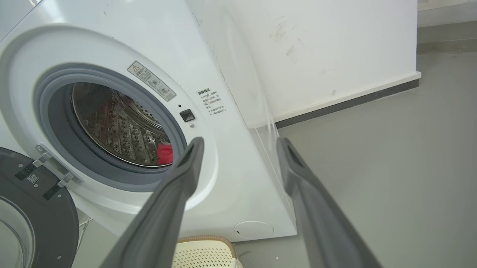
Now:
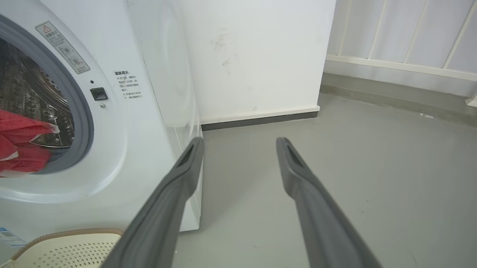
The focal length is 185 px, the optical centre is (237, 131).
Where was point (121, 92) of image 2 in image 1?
[206, 110]
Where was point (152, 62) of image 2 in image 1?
[227, 72]
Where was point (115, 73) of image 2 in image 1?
[198, 93]
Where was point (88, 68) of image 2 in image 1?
[175, 94]
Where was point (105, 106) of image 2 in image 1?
[194, 125]
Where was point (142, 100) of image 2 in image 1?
[226, 113]
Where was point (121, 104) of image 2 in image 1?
[208, 121]
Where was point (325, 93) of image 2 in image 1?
[424, 54]
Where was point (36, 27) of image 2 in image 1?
[128, 69]
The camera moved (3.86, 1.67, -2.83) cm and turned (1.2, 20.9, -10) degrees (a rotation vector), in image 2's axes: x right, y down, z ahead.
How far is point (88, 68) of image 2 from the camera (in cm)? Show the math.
Match in image 1: (175, 94)
Lens distortion: small
With the camera's turn undone = (175, 94) rotated by (-1.2, -20.9, 10) degrees = (96, 71)
Parallax in x = 96 - 88 = 8 px, too small to triangulate
Depth ≈ 29.4 cm
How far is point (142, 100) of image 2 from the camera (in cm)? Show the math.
Match in image 1: (226, 113)
Lens distortion: small
With the camera's turn undone = (226, 113) rotated by (-1.2, -20.9, 10) degrees = (157, 107)
Parallax in x = 157 - 142 = 15 px
Pixels from centre = 157 - 237 = -80 px
Depth = (focal length × move right - pixels from centre × move ahead) / parallax = (185 × 3.86 - (-80) × (-2.83)) / 15 = (714.1 - 226.4) / 15 = 487.7 / 15 = 32.5 cm
